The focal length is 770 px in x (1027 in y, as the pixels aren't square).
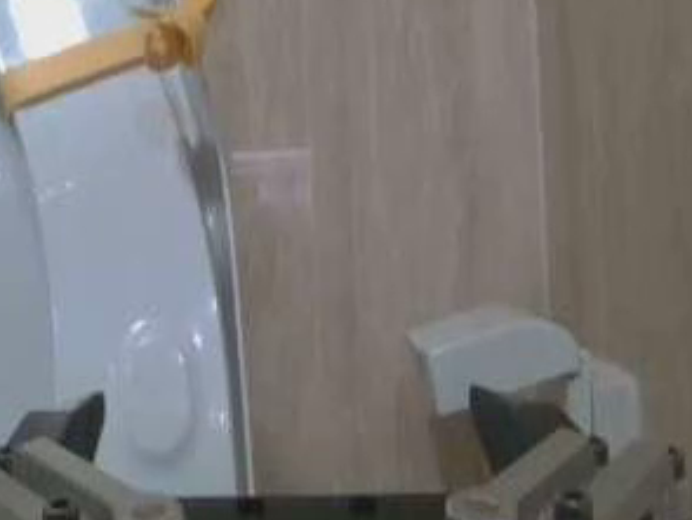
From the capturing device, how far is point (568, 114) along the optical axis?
0.601 metres

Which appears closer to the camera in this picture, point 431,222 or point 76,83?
point 76,83

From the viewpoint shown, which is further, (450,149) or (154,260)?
(450,149)

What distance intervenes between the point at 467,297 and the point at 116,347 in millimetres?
349

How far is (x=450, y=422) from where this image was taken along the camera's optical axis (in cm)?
60.1

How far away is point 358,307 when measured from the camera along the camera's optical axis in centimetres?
59.9

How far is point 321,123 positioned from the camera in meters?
0.605

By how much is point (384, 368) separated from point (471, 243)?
0.101 meters

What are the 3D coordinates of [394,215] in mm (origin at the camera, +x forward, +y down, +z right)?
(608, -27, 37)

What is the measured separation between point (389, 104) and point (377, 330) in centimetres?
13.5

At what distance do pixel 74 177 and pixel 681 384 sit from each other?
35.7 centimetres

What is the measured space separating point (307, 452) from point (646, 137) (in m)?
0.287

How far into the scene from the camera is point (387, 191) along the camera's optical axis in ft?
1.997

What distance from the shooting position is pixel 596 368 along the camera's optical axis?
539mm

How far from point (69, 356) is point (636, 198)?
0.363 metres

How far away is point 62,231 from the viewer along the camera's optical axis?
338 mm

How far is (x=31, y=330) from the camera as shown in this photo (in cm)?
40.0

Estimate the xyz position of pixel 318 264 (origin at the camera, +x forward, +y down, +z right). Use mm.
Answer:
(597, 3, -22)

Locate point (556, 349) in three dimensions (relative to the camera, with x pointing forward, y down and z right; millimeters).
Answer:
(539, 45, 141)

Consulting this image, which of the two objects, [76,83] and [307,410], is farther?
[307,410]

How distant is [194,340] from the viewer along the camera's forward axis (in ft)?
1.052
